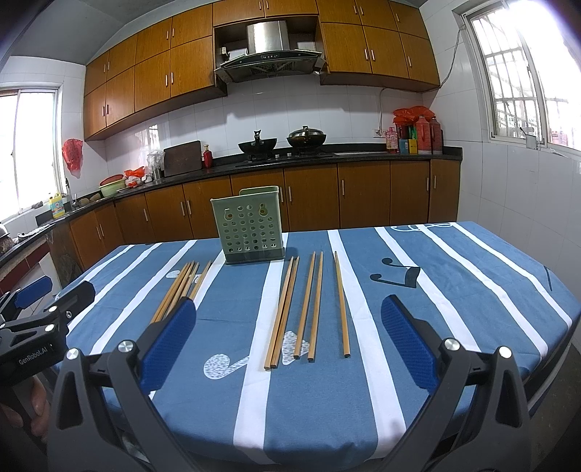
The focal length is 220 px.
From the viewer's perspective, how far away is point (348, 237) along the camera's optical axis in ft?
1.743

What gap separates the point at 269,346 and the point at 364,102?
223.4cm

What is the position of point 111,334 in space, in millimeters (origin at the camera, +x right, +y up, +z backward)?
(-291, -159, -250)

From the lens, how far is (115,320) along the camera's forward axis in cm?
28.3

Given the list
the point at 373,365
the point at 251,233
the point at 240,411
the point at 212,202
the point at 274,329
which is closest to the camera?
the point at 240,411

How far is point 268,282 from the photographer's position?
0.385 metres

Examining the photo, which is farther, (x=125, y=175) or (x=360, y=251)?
(x=125, y=175)

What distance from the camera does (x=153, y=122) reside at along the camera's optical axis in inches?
70.35

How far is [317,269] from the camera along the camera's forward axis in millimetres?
412

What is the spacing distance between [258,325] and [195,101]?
7.025ft

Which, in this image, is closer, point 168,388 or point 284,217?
point 168,388

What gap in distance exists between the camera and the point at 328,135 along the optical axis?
1910 mm

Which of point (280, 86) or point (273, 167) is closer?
point (273, 167)

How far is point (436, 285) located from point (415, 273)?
0.052 meters

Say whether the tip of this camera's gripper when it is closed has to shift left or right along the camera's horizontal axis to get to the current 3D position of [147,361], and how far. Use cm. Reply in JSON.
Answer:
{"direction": "left", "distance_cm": 5.3}

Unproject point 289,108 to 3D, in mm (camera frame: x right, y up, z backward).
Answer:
(-1, 1182, -1816)

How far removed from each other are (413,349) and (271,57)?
1853mm

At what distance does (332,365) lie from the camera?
214 mm

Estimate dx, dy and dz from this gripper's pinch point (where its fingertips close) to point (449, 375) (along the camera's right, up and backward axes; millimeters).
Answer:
(50, -8, 83)

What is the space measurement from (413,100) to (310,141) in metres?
1.345

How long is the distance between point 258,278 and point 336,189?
1.275m

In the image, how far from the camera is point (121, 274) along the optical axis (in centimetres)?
43.9

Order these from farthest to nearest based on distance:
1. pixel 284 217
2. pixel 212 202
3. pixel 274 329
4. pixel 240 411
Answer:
pixel 284 217 → pixel 212 202 → pixel 274 329 → pixel 240 411

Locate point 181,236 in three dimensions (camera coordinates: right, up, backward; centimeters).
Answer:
(-86.7, 0.2, -164.2)

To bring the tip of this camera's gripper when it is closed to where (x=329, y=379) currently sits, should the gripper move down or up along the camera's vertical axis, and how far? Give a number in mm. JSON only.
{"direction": "down", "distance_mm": 113}

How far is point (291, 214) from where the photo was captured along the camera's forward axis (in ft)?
5.265

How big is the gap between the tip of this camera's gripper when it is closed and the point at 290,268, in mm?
287
